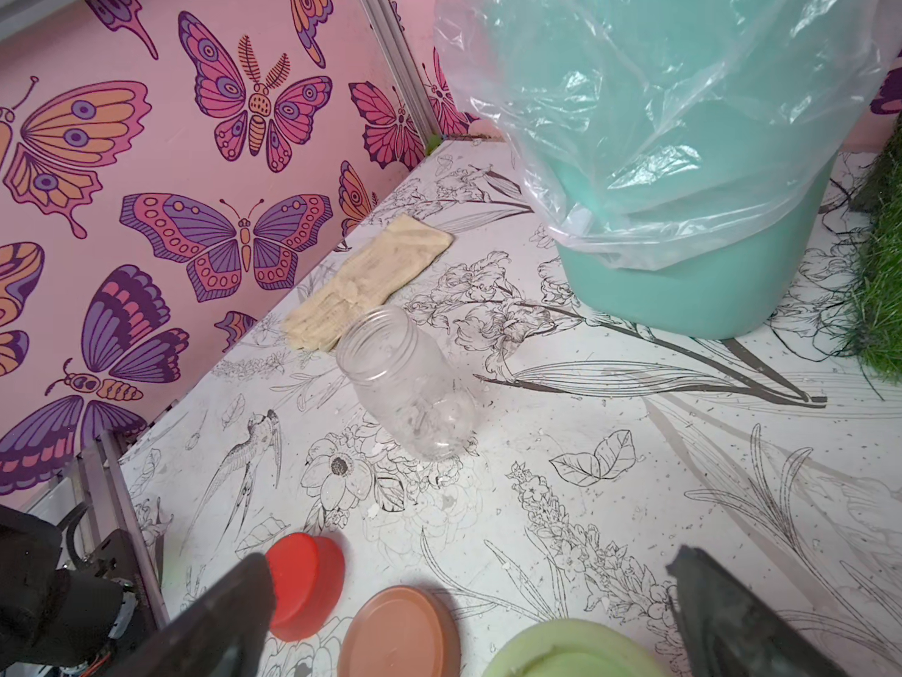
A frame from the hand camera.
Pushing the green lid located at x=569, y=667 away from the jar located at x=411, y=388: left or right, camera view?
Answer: Right
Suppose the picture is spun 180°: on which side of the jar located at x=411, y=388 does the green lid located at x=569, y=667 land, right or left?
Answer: Left
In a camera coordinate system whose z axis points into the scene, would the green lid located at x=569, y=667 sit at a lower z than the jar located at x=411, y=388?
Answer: Yes
